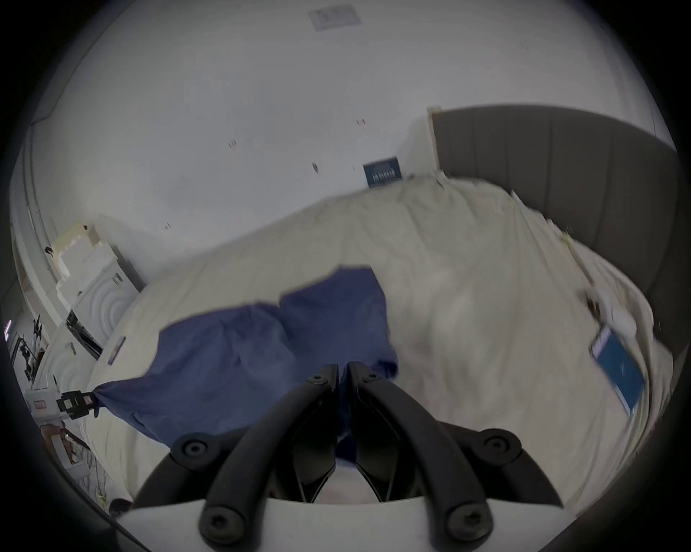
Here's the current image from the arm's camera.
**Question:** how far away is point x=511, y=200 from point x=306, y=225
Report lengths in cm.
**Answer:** Somewhere around 67.0 centimeters.

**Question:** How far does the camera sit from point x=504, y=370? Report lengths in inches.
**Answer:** Roughly 7.2 inches from the viewpoint.

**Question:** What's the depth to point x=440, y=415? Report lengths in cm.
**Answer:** Approximately 18.1 centimeters.

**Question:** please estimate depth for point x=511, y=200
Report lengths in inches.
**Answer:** About 15.9 inches from the camera.

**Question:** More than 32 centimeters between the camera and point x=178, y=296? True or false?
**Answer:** True

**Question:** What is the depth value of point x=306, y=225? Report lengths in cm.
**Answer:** Close to 72.4 centimeters.

